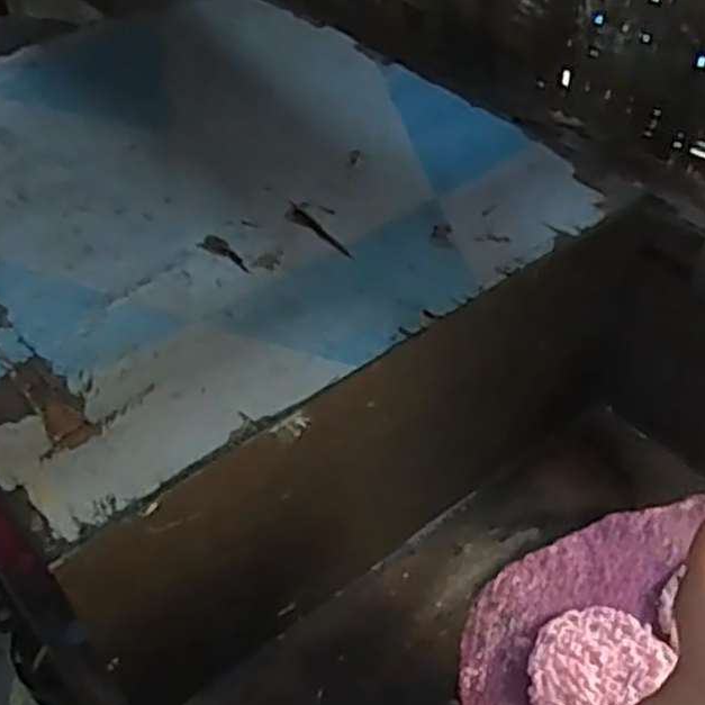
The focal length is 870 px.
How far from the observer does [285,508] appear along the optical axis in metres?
0.601

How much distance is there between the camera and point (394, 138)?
777 millimetres

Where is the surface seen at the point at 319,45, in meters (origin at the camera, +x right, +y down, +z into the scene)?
(-0.031, -0.302, 0.915)

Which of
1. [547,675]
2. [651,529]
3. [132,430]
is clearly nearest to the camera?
[547,675]

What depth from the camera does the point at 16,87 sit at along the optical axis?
0.884 m

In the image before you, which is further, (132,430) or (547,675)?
(132,430)

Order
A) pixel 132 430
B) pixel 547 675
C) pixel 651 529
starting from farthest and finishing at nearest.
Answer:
pixel 132 430, pixel 651 529, pixel 547 675

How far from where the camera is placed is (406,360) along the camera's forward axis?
0.601 m

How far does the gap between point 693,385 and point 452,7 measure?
0.526 meters

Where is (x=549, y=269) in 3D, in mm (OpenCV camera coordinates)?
(149, -59, 662)

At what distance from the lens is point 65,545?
485mm

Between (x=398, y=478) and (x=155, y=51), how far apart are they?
0.517 metres

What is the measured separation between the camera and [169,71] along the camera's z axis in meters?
0.887

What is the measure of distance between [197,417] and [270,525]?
10.2 centimetres

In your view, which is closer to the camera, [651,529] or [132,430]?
[651,529]

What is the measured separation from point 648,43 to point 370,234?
0.396 meters

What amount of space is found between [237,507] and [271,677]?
0.188 m

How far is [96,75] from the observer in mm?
885

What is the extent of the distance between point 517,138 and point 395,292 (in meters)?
0.226

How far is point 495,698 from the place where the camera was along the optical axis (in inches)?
17.11

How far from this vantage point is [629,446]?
83.8 centimetres

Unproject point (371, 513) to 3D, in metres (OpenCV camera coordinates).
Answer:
(0.016, 0.131, 0.688)
